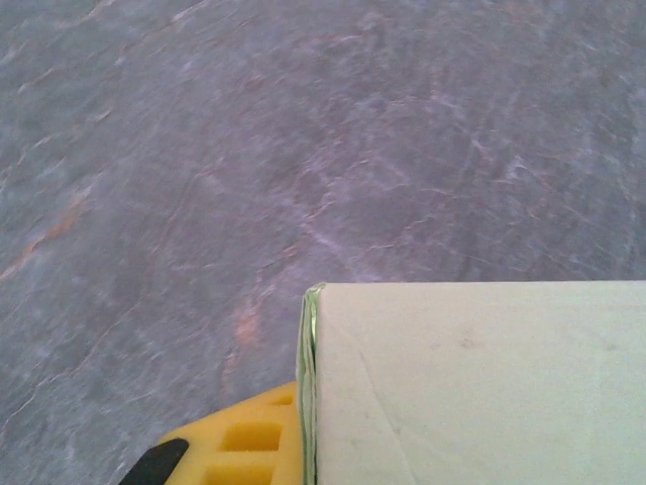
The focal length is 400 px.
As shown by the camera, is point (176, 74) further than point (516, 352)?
Yes

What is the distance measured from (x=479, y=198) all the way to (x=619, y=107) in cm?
18.4

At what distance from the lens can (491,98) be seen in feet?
0.966

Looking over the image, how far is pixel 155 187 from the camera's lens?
0.675 feet

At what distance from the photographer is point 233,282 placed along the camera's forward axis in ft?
0.636

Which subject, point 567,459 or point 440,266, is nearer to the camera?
point 567,459

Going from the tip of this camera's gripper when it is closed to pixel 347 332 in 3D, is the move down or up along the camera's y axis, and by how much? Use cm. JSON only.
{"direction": "up", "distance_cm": 2.1}

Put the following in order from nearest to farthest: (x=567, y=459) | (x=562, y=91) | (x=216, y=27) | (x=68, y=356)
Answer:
1. (x=567, y=459)
2. (x=68, y=356)
3. (x=216, y=27)
4. (x=562, y=91)

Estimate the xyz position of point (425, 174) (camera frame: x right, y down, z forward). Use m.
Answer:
(0.067, -0.043, 0.249)

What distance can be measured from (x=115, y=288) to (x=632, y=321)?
18.5 cm

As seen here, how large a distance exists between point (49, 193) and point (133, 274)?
2.35 inches

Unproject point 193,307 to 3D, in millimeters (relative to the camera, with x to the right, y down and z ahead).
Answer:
(-58, 30, 185)

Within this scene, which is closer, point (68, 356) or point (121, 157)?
point (68, 356)

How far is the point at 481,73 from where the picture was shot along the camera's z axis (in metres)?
0.304

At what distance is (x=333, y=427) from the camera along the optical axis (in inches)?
2.23

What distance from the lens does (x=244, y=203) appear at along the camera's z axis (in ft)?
0.699

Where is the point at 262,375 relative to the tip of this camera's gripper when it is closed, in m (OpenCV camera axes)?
(-0.026, 0.025, 0.085)

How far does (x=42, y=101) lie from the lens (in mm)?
213

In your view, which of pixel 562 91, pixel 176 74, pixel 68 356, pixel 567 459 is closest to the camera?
pixel 567 459

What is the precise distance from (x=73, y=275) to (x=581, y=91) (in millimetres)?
385

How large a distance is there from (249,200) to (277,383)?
95 millimetres

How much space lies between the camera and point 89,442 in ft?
0.506

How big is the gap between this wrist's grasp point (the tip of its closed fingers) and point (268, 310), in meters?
0.101

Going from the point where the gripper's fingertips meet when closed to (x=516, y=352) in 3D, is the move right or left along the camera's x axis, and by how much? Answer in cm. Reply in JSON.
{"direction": "right", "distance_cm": 3.0}

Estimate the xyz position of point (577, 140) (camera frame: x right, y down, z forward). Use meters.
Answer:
(0.195, -0.077, 0.296)

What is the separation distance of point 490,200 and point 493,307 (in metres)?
0.206

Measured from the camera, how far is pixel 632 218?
273 mm
